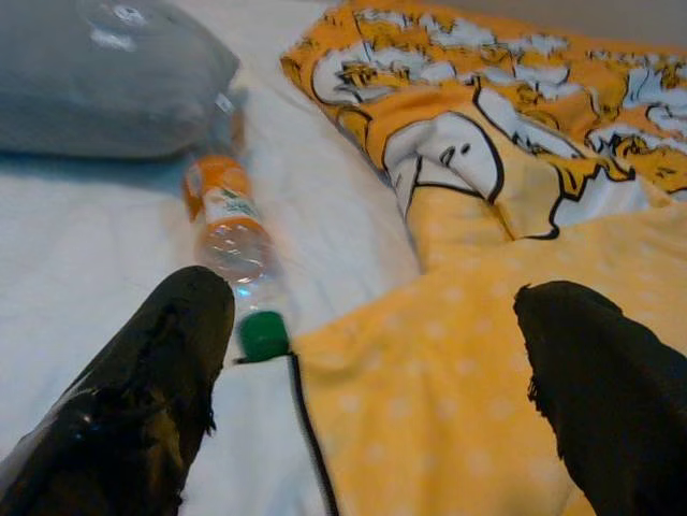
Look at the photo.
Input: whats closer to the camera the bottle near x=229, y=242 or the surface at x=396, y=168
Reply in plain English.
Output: The bottle near x=229, y=242 is nearer.
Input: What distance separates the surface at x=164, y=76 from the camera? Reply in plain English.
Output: It's roughly 35.3 cm from the lens.
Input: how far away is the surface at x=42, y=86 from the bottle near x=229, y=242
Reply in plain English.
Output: Close to 19.9 cm.
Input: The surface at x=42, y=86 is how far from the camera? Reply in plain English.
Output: Looks like 33.5 cm.
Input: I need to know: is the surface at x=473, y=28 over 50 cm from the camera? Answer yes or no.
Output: yes
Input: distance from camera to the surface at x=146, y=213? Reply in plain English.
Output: Somewhere near 37.7 cm.
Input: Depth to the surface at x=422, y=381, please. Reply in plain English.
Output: 21.9 cm.
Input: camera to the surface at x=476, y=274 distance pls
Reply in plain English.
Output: Looks like 26.5 cm.
